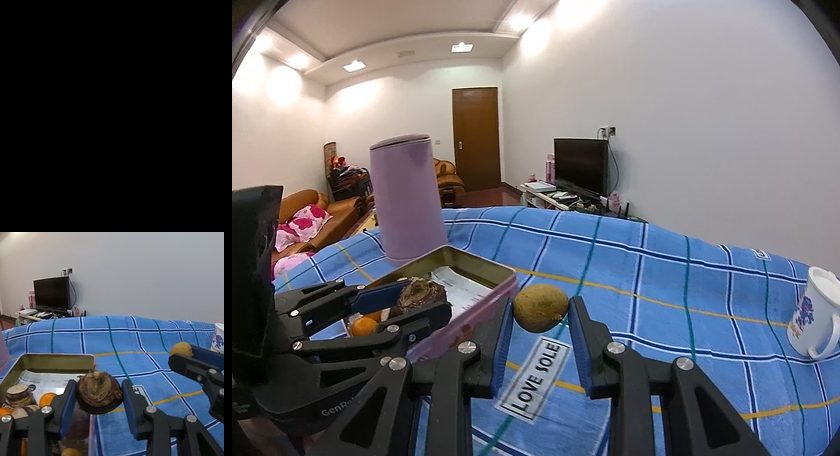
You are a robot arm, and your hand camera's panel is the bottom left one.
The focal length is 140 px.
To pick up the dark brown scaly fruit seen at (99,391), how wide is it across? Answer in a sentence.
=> The span of the dark brown scaly fruit seen at (99,391) from edge to edge is 3.6 cm.
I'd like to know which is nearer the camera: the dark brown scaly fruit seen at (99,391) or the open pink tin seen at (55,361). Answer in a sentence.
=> Measured from the camera, the closer of the dark brown scaly fruit seen at (99,391) and the open pink tin seen at (55,361) is the dark brown scaly fruit.
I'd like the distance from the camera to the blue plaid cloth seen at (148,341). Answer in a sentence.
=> The range from the camera to the blue plaid cloth seen at (148,341) is 37.5 cm.
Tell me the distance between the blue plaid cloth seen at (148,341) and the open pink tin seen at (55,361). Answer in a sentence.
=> The estimated distance from the open pink tin seen at (55,361) to the blue plaid cloth seen at (148,341) is 25.8 cm.
